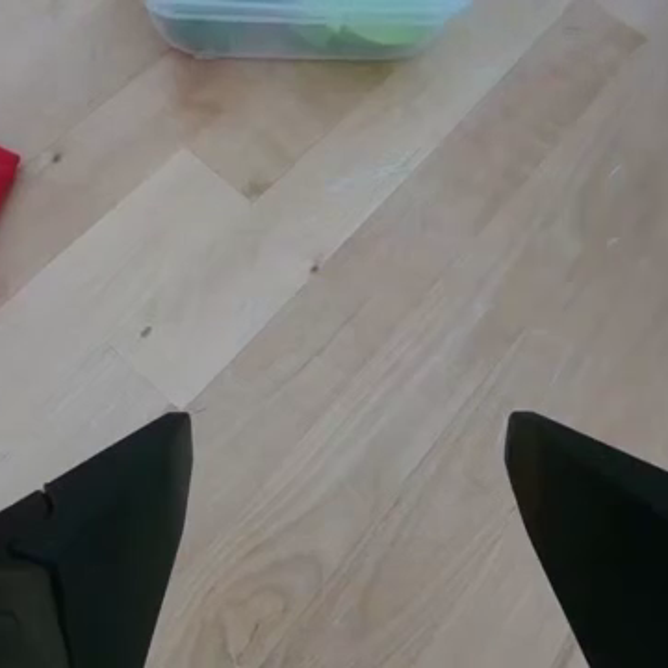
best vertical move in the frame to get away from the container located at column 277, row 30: down
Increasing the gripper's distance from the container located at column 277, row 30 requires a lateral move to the right.
